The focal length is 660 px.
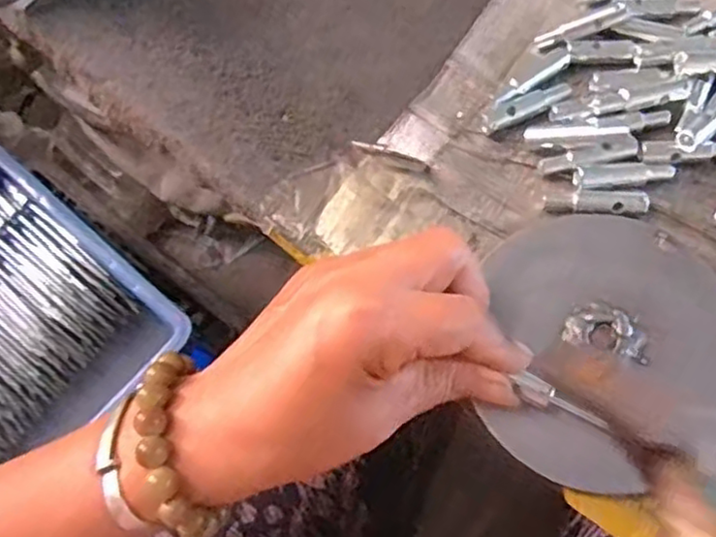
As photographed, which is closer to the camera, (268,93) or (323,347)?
(323,347)

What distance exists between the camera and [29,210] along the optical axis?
0.618 m

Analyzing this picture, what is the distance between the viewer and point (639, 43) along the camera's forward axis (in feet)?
1.145

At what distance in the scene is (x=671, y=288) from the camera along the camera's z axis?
0.300m

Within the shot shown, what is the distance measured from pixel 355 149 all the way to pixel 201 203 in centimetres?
56.6

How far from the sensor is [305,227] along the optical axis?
13.33 inches

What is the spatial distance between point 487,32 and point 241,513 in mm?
321

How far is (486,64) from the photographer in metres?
0.369

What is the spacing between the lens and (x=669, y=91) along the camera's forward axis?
13.09 inches

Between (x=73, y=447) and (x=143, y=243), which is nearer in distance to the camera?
(x=73, y=447)

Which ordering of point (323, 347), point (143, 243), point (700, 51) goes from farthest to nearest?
point (143, 243)
point (700, 51)
point (323, 347)

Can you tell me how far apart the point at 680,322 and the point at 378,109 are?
0.188m

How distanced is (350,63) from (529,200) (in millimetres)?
128

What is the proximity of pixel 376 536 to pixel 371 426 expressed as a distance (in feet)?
0.669

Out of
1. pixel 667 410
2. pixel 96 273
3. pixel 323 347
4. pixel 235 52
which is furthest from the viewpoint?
pixel 96 273

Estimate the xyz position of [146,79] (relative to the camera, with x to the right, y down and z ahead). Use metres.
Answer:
(-0.117, -0.106, 0.380)

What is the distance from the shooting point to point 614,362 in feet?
0.948

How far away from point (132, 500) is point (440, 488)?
64.8 centimetres

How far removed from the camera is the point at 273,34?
0.387 m

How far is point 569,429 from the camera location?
27.8 cm

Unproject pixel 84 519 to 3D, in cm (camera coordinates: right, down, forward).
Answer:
(-11.4, 10.5, 29.0)

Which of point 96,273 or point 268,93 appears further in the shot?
point 96,273

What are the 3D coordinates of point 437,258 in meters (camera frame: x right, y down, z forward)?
(0.032, -0.004, 0.266)
